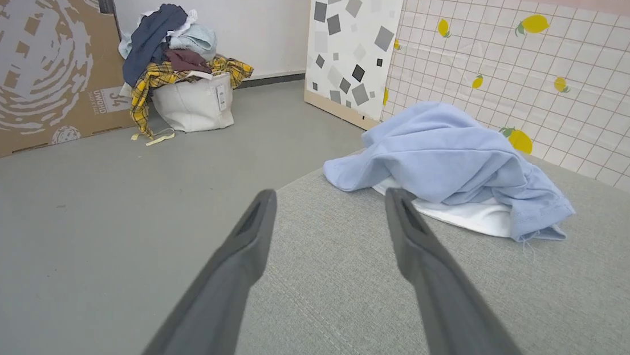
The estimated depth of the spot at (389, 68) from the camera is 1163 millimeters.
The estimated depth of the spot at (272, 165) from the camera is 1083 millimeters.
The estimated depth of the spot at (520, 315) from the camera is 222 millimeters.
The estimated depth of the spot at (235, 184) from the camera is 968 millimeters.
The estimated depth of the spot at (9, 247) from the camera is 687 millimeters.
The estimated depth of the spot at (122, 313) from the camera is 575 millimeters.
